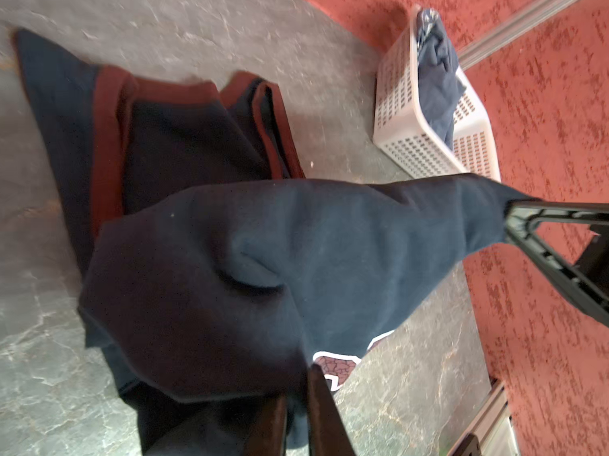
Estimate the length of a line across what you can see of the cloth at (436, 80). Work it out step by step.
Actual size ≈ 6.2 cm
Edge pixels: (418, 81), (458, 79)
Apparent size = √((458 − 418)² + (81 − 79)²) = 40 px
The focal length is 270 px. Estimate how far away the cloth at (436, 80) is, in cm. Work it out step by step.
Depth = focal length × actual size ÷ apparent size = 270 × 6.2 ÷ 40 = 41.9 cm
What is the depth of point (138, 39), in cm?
25.9
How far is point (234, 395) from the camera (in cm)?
8.3
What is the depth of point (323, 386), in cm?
8.2
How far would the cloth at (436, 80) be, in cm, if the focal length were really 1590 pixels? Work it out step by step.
Depth = focal length × actual size ÷ apparent size = 1590 × 6.2 ÷ 40 = 246.4 cm
